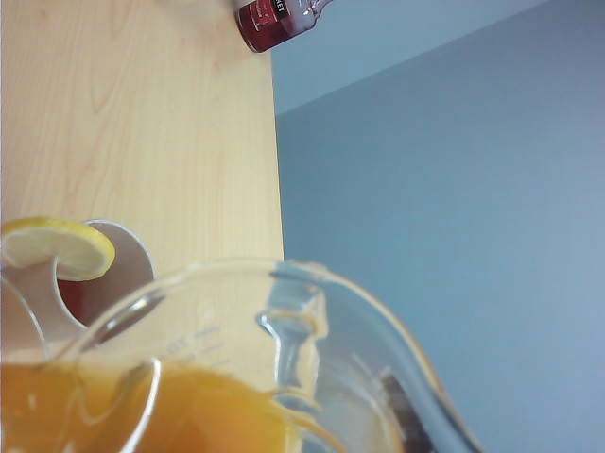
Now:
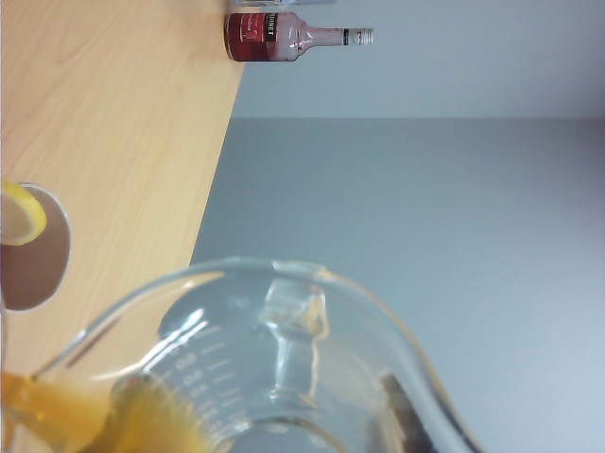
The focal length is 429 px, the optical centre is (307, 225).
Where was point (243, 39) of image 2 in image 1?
[258, 27]
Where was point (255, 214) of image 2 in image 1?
[337, 194]
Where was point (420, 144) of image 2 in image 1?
[481, 60]
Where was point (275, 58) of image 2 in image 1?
[295, 32]
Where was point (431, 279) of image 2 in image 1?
[543, 195]
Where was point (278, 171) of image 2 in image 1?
[344, 145]
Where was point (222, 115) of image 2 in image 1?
[266, 108]
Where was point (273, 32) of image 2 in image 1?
[284, 7]
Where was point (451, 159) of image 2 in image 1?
[522, 61]
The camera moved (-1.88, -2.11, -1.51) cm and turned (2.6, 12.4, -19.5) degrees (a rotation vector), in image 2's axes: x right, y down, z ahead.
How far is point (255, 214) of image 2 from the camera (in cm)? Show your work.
Same point in image 1: (337, 194)
Lens distortion: small
With the camera's turn undone = (337, 194) rotated by (-2.6, -12.4, 19.5) degrees = (251, 209)
Parallax in y = 209 - 214 = -5 px, too small to triangulate
Estimated depth ~ 194.9 cm
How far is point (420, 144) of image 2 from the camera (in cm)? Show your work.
Same point in image 1: (481, 60)
Lens distortion: small
With the camera's turn undone = (481, 60) rotated by (-2.6, -12.4, 19.5) degrees = (417, 139)
Parallax in y = 139 - 144 = -5 px, too small to triangulate
Estimated depth ~ 207.6 cm
